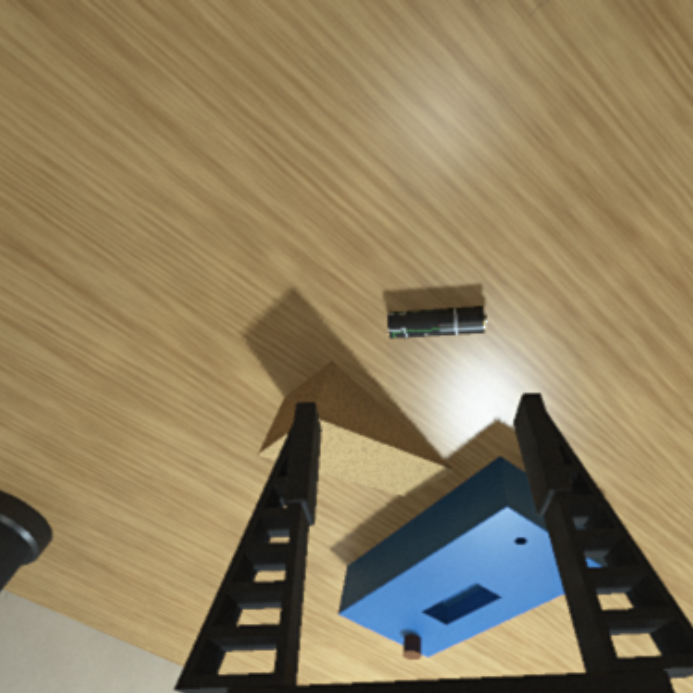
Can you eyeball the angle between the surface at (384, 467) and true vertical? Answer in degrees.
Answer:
67
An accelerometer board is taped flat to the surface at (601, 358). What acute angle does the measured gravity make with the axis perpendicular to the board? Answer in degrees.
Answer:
0
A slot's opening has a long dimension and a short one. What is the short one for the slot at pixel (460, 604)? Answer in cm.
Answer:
2.5
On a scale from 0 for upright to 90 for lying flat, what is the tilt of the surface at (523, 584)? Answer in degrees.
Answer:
90
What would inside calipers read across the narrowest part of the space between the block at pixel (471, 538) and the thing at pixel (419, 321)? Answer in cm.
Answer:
10.0
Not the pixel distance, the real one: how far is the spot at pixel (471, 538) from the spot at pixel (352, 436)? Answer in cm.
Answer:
10.5
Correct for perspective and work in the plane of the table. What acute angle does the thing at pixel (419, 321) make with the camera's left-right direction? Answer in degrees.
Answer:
10
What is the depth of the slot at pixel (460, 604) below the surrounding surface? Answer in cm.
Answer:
1.4
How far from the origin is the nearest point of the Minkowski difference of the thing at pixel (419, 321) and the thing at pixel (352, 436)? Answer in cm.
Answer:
4.2
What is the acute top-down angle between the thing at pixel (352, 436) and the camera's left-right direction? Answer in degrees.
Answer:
44
